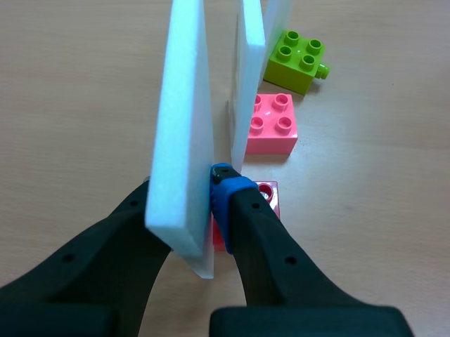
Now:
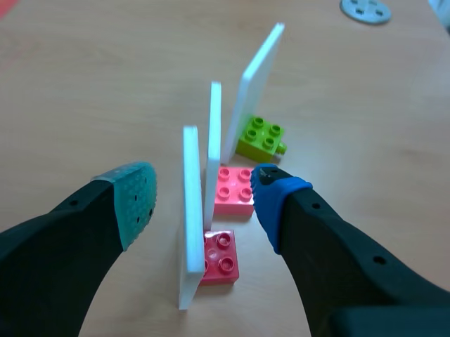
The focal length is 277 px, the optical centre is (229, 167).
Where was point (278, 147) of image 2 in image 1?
[319, 69]
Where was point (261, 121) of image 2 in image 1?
[295, 35]
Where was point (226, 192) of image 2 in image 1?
[259, 124]
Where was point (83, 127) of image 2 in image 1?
[75, 62]
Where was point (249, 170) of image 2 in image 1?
[287, 96]
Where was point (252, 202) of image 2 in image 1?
[292, 135]
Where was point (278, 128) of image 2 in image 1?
[318, 44]
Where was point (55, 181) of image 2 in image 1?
[47, 126]
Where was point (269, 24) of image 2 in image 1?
out of view
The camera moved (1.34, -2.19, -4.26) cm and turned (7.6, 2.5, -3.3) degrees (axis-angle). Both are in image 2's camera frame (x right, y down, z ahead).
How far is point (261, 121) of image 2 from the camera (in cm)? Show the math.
Same point in image 1: (295, 35)
Lens distortion: small
Corrected for the turn = (295, 35) rotated by (-7.6, -2.5, 3.3) degrees = (285, 82)
Shift in y = 82 − 121 = -39 px
Pixels from centre = 82 − 167 = -85 px
Depth = (focal length × move down − pixels from centre × move ahead) ÷ shift = (277 × (-2.19) − (-85) × (-4.26)) ÷ (-39) = (-606.63 − 362.1) ÷ (-39) = -968.73 ÷ (-39) = 24.8 cm
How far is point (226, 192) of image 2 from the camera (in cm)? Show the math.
Same point in image 1: (259, 124)
Lens distortion: small
Corrected for the turn = (259, 124) rotated by (-7.6, -2.5, 3.3) degrees = (248, 163)
Shift in y = 163 − 192 = -29 px
Pixels from centre = 163 − 167 = -4 px
Depth = (focal length × move down − pixels from centre × move ahead) ÷ shift = (277 × (-2.19) − (-4) × (-4.26)) ÷ (-29) = (-606.63 − 17.04) ÷ (-29) = -623.67 ÷ (-29) = 21.5 cm
